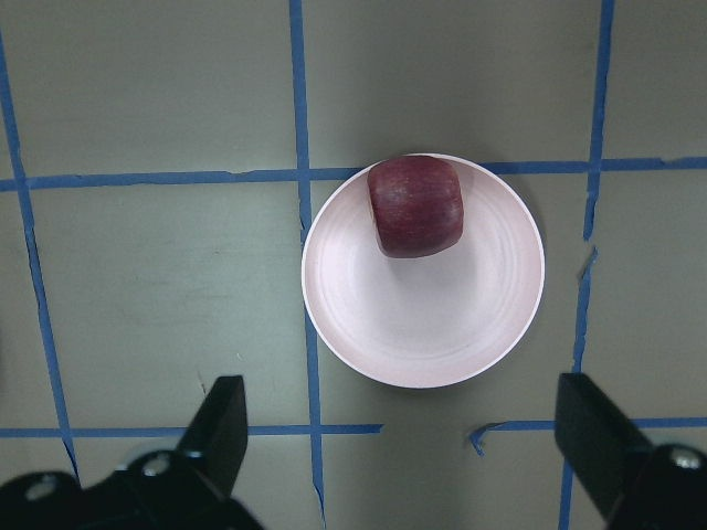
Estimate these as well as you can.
Question: Up or down, in the image from the gripper's camera, to point the fingers at the apple? Return JSON.
Answer: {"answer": "up"}

Question: tool tip to the plate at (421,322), distance please
Measure in cm. Roughly is fine. Return JSON.
Answer: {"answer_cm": 30}

Question: sideways move needed to align with the apple in cm? Roughly is fine. Return JSON. Count left as positive.
Answer: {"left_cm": -2}

Question: What forward distance along the gripper's axis separates the fingertips from the apple in cm? Roughly is fine. Return JSON.
Answer: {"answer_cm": 21}

